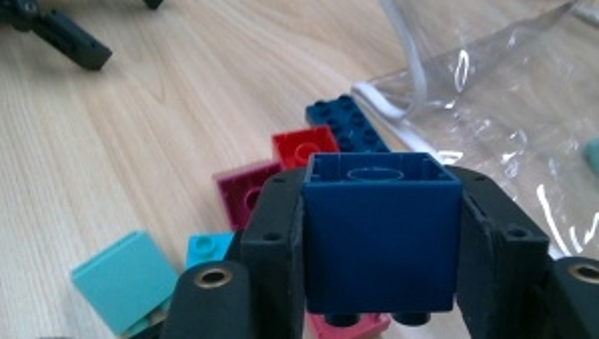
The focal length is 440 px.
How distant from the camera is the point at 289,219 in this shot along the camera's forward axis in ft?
0.254

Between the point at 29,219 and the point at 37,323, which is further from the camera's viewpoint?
the point at 29,219

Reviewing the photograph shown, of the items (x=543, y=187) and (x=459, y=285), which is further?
(x=543, y=187)

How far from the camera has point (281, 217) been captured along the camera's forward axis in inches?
3.11

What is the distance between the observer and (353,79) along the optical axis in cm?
30.2

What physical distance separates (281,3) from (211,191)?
0.204m

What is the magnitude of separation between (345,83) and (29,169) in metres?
0.194

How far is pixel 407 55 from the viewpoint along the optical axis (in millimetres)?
229

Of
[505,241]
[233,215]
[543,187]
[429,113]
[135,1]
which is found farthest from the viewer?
[135,1]

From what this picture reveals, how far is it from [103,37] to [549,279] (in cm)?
34.4

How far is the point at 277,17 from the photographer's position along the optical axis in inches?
13.97

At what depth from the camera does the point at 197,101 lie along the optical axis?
0.942ft

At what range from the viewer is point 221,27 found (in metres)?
0.345

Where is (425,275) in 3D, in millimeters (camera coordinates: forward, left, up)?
(87, -26, -22)

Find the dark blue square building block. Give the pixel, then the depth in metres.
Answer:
(381, 231), 0.086 metres

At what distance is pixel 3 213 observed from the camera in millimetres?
230

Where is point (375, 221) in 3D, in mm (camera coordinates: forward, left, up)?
(86, -15, -10)

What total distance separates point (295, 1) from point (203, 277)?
0.343 meters
